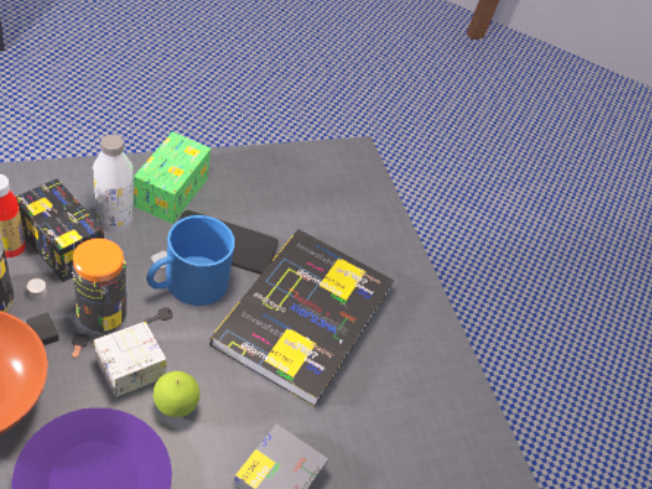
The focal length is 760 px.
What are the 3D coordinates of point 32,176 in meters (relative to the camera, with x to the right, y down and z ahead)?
(-0.460, -0.107, 1.186)

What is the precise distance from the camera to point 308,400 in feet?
3.34

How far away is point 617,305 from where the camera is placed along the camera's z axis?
2.27 m

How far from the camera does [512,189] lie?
8.243 ft

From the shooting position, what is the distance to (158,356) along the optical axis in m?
0.97

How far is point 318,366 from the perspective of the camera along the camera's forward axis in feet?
3.39

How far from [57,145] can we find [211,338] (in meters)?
1.43

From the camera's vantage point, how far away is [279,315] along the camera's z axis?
107.7cm

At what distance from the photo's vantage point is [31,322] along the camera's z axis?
3.266 feet

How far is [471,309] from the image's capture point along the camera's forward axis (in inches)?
84.49

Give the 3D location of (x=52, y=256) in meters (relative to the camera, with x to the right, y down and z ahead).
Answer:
(-0.384, 0.017, 1.050)

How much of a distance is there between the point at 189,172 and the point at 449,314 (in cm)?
45.2

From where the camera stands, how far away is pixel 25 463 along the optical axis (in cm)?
87.0

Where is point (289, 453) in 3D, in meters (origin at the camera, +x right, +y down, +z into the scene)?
(-0.046, 0.262, 0.935)

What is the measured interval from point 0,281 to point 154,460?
1.016 feet
